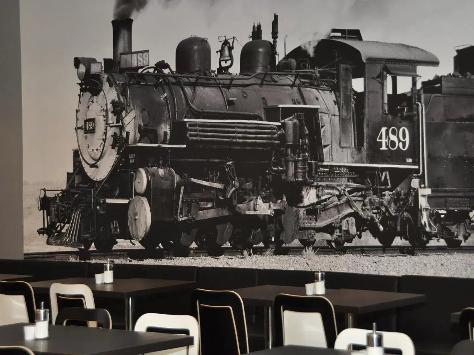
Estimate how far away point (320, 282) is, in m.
5.031
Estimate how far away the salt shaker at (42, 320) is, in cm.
358.0
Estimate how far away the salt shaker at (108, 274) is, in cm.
591.4
